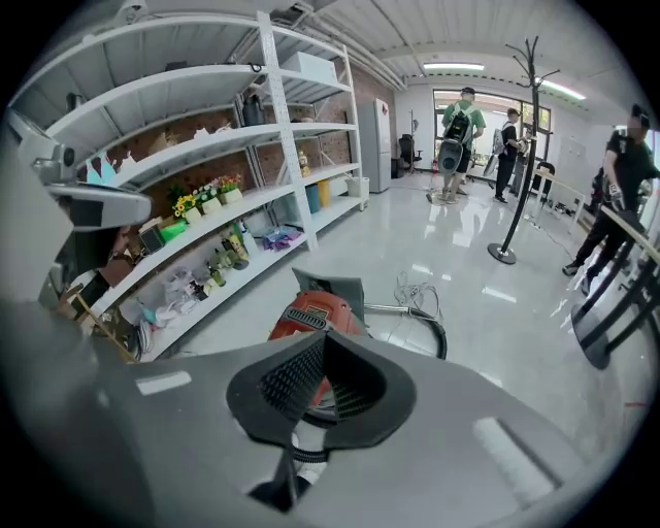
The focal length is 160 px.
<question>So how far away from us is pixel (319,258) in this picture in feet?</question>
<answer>Close to 4.1 ft.</answer>
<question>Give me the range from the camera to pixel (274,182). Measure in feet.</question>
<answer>The depth is 4.6 ft.</answer>
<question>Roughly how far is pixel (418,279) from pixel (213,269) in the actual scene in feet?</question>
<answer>roughly 4.2 ft</answer>
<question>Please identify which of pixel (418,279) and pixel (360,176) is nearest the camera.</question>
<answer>Pixel (418,279) is closer to the camera.</answer>
